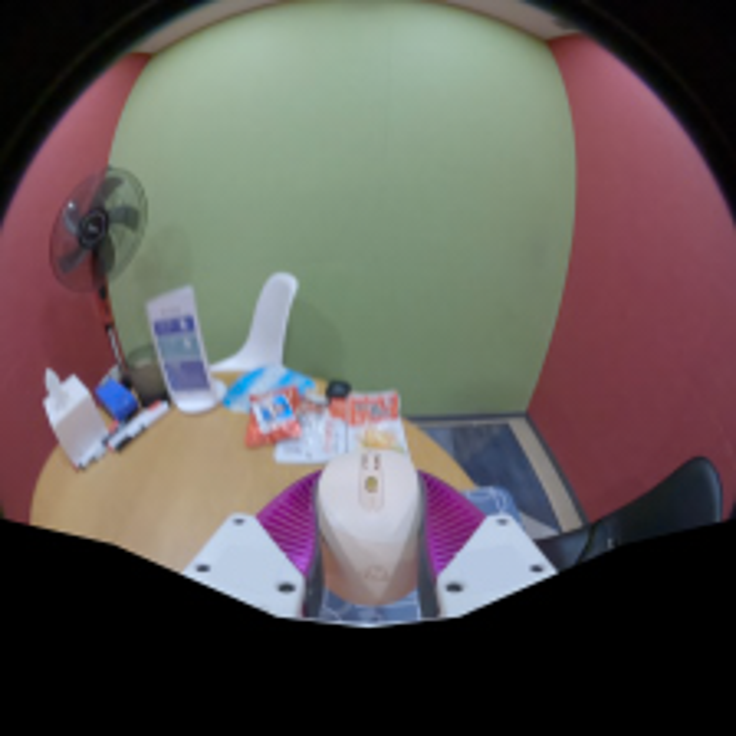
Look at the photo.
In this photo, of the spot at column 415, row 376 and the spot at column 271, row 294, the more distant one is the spot at column 415, row 376.
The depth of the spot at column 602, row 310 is 35.2 inches.
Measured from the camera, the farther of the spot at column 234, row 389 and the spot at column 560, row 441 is the spot at column 560, row 441.
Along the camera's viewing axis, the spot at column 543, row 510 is 39.6 inches out.
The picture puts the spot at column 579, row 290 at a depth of 40.8 inches.
